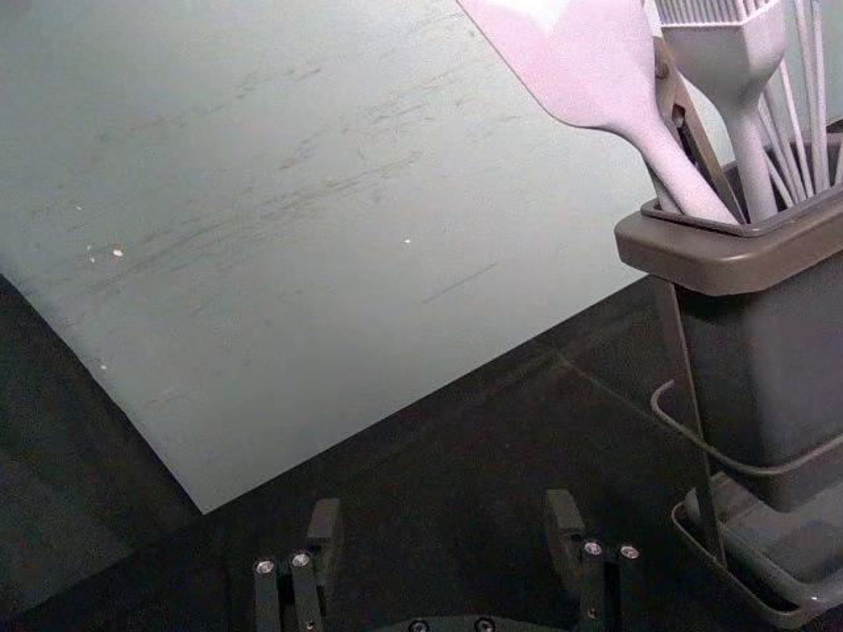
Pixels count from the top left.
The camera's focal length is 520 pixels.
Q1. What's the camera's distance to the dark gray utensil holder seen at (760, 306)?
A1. 224 millimeters, roughly.

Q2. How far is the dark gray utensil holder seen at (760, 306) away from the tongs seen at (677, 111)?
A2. That's roughly 92 millimeters.

